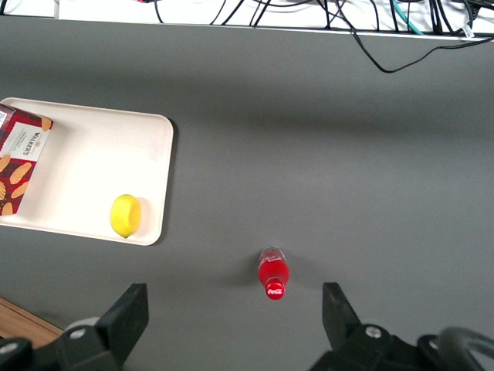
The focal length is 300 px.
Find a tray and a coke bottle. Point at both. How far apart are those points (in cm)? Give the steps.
Tray: pixel (102, 154), depth ≈ 61.5 cm
Coke bottle: pixel (273, 273), depth ≈ 44.2 cm
Offset across the image ≈ 39.4 cm
Depth offset = 61.5 − 44.2 = 17.3 cm
Distance = √(offset across the image² + depth offset²) = √(39.4² + 17.3²) = 43.0 cm
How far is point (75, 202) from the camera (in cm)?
61.8
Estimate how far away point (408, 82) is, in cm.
59.0
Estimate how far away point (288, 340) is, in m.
0.599
